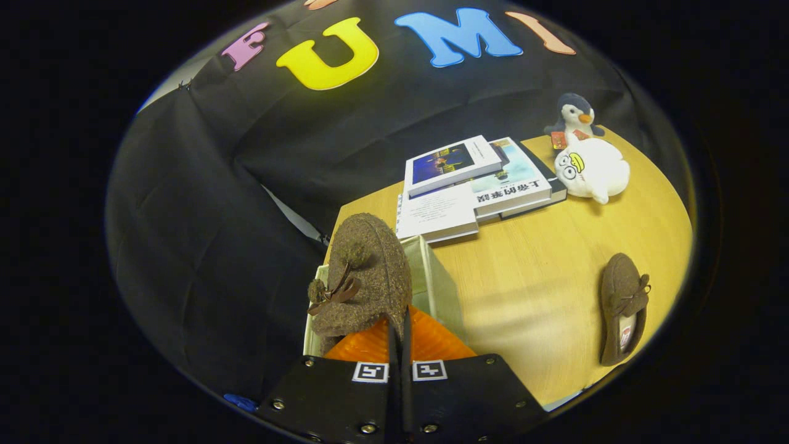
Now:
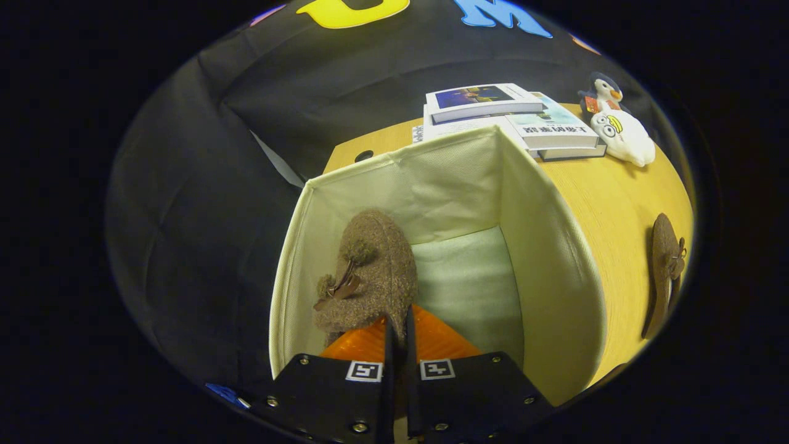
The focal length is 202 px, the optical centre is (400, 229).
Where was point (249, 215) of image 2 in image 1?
[274, 265]
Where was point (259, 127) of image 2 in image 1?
[273, 186]
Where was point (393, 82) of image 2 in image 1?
[381, 147]
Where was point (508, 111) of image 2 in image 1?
[469, 177]
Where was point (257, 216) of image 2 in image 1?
[281, 265]
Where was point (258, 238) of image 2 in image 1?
[282, 284]
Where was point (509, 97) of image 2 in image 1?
[470, 161]
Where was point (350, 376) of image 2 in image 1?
on the gripper
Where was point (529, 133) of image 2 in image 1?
[481, 203]
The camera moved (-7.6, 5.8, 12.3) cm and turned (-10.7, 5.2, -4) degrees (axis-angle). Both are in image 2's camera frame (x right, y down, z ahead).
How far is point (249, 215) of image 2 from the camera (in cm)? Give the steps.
In image 1: (274, 265)
Lens distortion: too large to triangulate
Depth ≈ 56.5 cm
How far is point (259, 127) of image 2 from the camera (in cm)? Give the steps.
In image 1: (273, 186)
Lens distortion: too large to triangulate
Depth ≈ 57.8 cm
